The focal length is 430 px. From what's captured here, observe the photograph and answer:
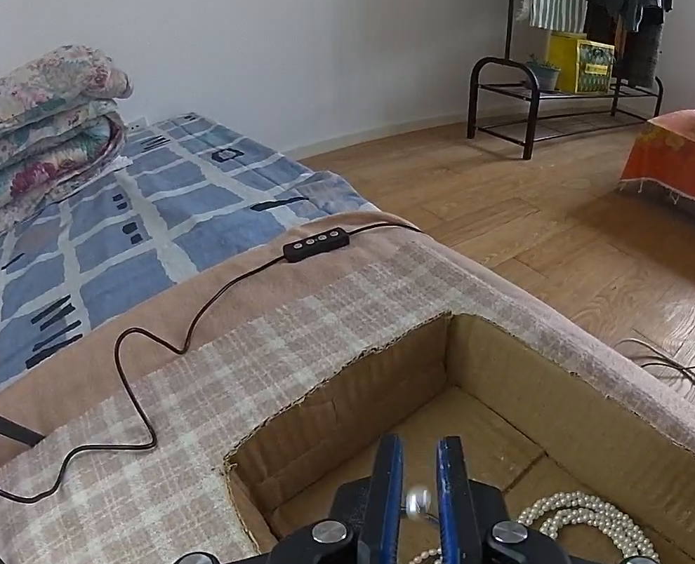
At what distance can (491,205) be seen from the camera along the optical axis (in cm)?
124.2

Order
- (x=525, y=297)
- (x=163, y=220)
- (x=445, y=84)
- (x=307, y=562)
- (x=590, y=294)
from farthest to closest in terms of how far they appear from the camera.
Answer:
(x=445, y=84) → (x=590, y=294) → (x=163, y=220) → (x=525, y=297) → (x=307, y=562)

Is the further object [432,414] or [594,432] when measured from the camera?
[432,414]

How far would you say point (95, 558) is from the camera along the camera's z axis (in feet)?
0.653

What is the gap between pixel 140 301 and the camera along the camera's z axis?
0.438m

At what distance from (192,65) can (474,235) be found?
1.061 meters

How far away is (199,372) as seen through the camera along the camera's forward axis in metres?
0.322

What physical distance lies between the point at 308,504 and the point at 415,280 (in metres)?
0.226

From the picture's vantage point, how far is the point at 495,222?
115.6cm

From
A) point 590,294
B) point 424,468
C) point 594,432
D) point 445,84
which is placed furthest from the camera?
point 445,84

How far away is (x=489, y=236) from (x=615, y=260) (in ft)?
1.136

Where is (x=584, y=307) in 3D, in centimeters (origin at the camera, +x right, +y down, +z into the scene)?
(51.0, 4.6, 83.9)

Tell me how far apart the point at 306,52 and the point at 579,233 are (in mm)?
1138

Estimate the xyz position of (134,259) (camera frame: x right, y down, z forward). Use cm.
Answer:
(-28.1, -3.7, 52.2)

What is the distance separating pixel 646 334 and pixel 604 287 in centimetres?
17.4

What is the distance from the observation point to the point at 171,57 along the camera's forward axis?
1196 millimetres

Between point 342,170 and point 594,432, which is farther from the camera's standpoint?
point 342,170

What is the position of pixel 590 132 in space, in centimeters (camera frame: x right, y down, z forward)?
(122.3, -82.9, 191.4)

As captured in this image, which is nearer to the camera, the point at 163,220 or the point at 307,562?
the point at 307,562

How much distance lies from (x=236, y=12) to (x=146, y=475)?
1450 millimetres

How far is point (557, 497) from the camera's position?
19.8 cm

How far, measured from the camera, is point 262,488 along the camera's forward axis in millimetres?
211

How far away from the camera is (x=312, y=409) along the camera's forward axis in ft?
0.713
